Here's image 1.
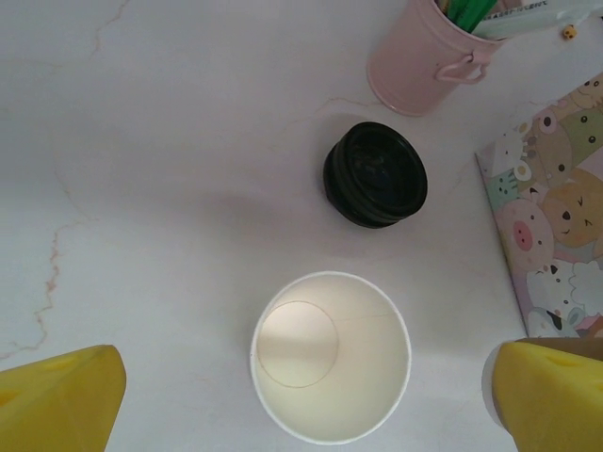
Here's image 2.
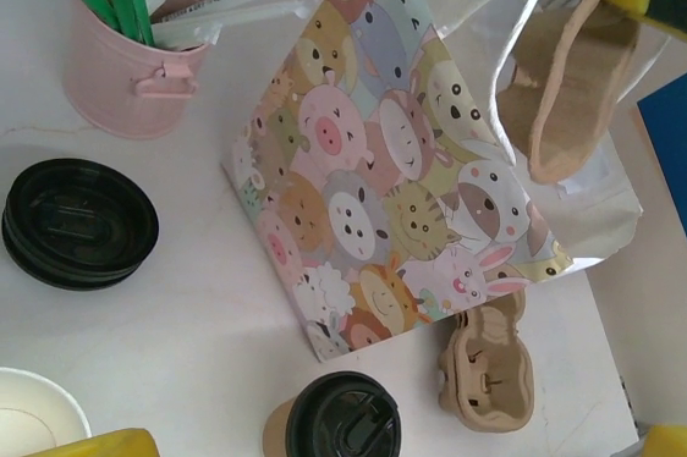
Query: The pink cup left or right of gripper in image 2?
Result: left
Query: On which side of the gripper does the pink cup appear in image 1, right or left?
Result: right
